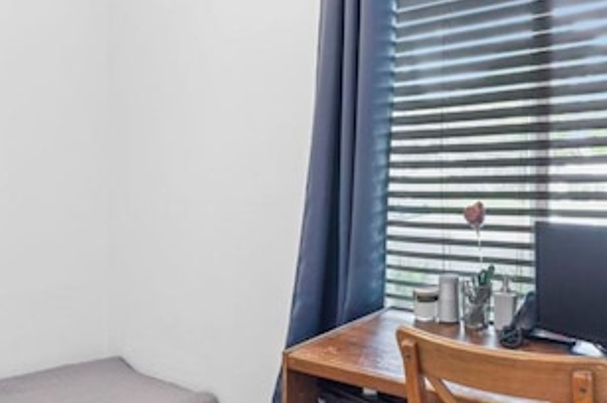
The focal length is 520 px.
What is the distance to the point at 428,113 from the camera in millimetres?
2001

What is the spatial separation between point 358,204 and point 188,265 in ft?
4.12

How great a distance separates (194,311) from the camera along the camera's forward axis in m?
2.79

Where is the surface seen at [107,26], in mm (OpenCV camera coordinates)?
(-1120, -1033, 3269)

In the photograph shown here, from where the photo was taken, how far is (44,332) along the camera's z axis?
303 cm

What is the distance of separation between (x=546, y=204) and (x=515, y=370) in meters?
0.96

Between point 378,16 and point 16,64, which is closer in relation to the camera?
point 378,16

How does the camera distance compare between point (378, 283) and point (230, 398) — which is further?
point (230, 398)

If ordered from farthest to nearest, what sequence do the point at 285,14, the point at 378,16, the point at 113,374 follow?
1. the point at 113,374
2. the point at 285,14
3. the point at 378,16

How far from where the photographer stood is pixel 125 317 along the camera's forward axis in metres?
3.19

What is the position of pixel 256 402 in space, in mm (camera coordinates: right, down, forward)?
(-201, 942, 2523)

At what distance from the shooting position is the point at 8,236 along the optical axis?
293 centimetres

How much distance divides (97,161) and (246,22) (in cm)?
132

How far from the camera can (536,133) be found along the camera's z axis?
5.65ft

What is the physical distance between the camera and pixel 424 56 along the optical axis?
2007mm

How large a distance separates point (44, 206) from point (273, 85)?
4.93ft

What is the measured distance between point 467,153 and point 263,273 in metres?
1.11

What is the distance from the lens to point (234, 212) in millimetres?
2603

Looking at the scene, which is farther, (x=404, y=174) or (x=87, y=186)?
(x=87, y=186)

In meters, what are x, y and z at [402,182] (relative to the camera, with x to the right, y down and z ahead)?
(0.41, -0.08, 2.09)

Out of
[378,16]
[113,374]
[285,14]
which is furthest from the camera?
[113,374]

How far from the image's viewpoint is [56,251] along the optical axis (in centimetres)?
308

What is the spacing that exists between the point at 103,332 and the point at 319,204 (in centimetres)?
189
